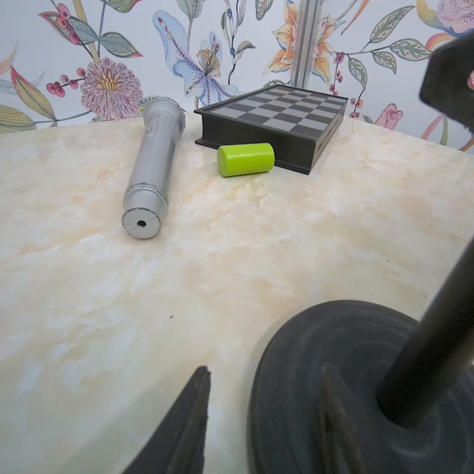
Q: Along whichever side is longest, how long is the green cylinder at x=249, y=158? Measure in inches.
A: About 2.4 inches.
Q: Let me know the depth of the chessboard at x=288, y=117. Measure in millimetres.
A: Depth: 365 millimetres.
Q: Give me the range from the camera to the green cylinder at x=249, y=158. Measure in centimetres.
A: It's about 27.9 centimetres away.
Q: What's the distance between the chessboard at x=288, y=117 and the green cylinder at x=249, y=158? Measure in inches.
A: I get 4.9 inches.
